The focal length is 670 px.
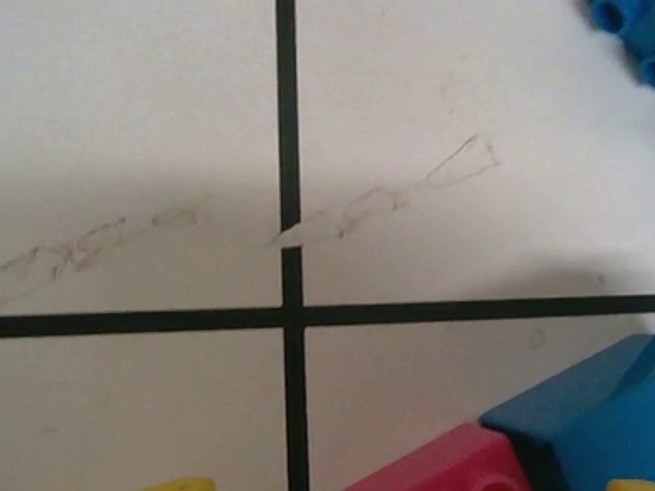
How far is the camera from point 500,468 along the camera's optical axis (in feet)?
0.340

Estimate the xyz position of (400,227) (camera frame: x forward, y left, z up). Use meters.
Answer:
(0.129, -0.014, 0.003)

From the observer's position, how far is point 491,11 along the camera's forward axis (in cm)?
13.9

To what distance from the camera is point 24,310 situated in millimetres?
119

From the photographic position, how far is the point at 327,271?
12.6 cm

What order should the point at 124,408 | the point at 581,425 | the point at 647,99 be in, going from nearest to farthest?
the point at 581,425 < the point at 124,408 < the point at 647,99

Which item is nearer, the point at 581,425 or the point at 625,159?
the point at 581,425

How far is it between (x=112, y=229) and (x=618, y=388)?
9.0cm

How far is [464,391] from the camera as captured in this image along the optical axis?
0.126 m

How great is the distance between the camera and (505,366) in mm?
128

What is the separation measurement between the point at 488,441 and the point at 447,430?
0.019 m

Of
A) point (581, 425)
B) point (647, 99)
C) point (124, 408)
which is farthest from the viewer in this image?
point (647, 99)

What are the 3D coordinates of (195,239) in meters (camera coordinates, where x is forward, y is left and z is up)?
(0.124, 0.023, 0.001)

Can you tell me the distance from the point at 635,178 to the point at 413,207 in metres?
0.050

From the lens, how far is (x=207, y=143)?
12.7cm

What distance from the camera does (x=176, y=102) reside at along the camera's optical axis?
12.7 cm

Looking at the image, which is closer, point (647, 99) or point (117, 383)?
point (117, 383)

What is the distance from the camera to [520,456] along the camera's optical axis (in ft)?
0.356

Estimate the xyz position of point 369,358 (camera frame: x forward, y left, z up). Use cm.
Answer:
(12.5, -0.8, -2.1)

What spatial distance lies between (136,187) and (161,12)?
0.110ft

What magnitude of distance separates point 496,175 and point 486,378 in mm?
41
